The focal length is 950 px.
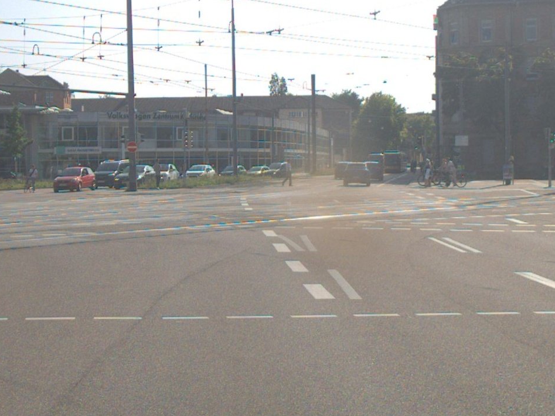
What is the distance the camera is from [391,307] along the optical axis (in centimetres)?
1078

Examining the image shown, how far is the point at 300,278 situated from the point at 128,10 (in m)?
42.6

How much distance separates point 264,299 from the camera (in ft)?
37.4

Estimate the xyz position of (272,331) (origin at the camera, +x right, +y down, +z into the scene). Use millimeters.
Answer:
(-57, 1120, 9104)

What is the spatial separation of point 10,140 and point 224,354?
244ft

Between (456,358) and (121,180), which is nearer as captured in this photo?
(456,358)

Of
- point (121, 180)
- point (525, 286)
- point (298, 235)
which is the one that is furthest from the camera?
point (121, 180)

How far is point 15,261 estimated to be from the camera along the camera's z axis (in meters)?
15.0

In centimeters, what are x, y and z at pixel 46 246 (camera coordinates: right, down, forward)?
(-427, 69, 1732)

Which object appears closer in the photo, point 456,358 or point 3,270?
point 456,358

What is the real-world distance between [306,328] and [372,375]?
7.03 ft

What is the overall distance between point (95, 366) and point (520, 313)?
5070 millimetres

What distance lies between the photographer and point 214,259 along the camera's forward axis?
15545mm

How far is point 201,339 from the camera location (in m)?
8.58

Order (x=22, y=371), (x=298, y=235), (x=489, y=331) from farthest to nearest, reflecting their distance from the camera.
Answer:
(x=298, y=235) → (x=489, y=331) → (x=22, y=371)

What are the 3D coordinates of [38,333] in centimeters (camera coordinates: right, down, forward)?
(-221, 111, 870)

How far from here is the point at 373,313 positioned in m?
10.3

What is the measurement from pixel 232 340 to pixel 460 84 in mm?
74096

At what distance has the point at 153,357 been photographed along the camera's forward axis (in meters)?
7.71

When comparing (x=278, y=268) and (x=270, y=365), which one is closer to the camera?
(x=270, y=365)

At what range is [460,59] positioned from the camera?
264ft

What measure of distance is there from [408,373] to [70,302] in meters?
4.97

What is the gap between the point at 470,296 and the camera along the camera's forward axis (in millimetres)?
11812
